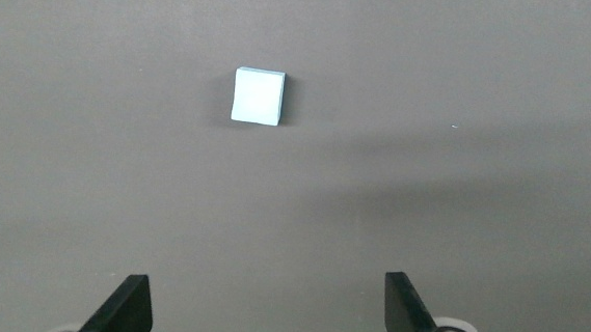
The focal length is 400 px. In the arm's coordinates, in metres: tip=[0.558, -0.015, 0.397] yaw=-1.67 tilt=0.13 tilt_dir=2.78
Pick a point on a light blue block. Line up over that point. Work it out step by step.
Light blue block: pixel (258, 88)
Going straight down, the gripper lands at: (296, 131)
Gap right in the image ≈ -0.044 m
Gap up in the image ≈ 0.063 m
Image right, in the arm's axes = (cos(yaw), sin(yaw)) = (cos(-1.67), sin(-1.67)) = (-0.099, -0.995)
Image up, in the arm's axes = (-sin(yaw), cos(yaw)) = (0.995, -0.099)
Move = gap right * image right + gap up * image up = -0.044 * (-0.099, -0.995) + 0.063 * (0.995, -0.099) = (0.067, 0.038) m
Target = tip + move = (0.558, -0.015) + (0.067, 0.038) = (0.625, 0.023) m
Length of the move = sqrt(0.067^2 + 0.038^2) = 0.077 m
Lined up to begin with (within 0.02 m)? 0.077 >= 0.02, so no
